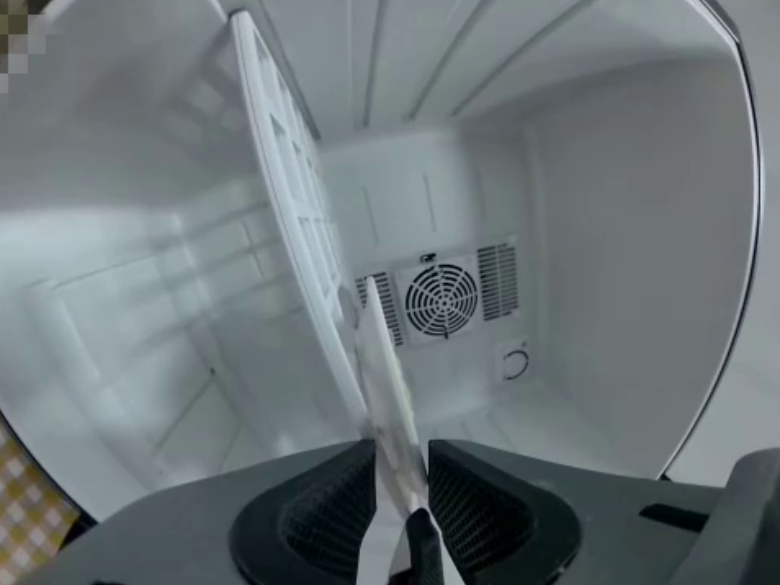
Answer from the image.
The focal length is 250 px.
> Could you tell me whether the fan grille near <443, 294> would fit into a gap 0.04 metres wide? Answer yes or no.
no
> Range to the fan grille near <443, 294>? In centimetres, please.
25.8
